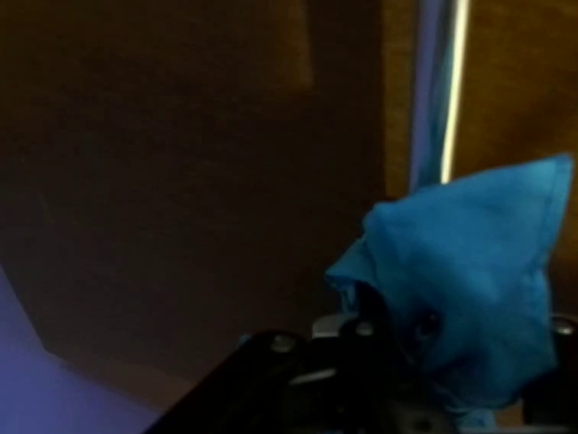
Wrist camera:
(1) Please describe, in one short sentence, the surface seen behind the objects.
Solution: The surface is brown and partly in dark shadow.
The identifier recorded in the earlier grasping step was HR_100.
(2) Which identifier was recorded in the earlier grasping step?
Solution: HR_100
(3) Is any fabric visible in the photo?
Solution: Yes, it is.
(4) Which object lies further away from the lens, the spot at (24,94) or the point near (469,266)?
Solution: spot at (24,94)
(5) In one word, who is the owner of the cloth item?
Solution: Unknown
